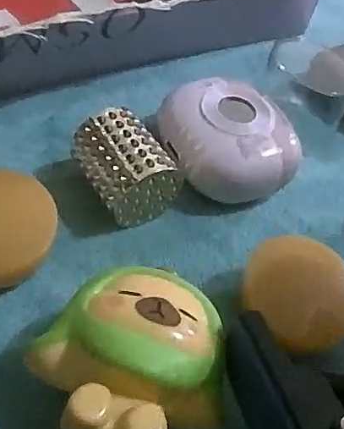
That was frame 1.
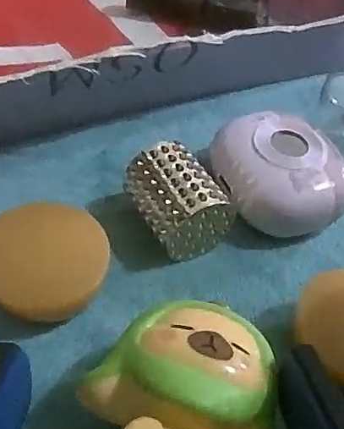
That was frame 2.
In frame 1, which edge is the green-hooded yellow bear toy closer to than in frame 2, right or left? left
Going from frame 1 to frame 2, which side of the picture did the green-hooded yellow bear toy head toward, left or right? right
